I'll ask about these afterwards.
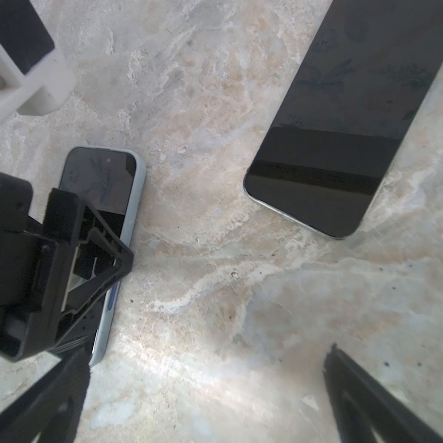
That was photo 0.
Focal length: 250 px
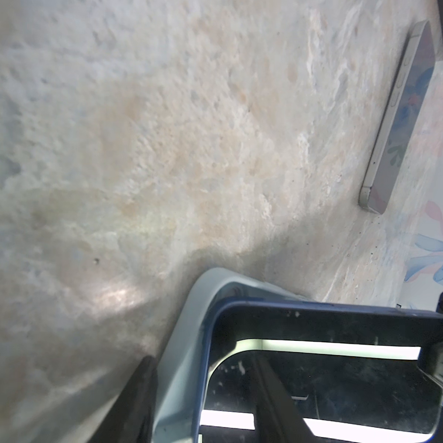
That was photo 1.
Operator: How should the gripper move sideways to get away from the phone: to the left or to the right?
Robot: left
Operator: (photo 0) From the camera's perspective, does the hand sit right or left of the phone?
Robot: left
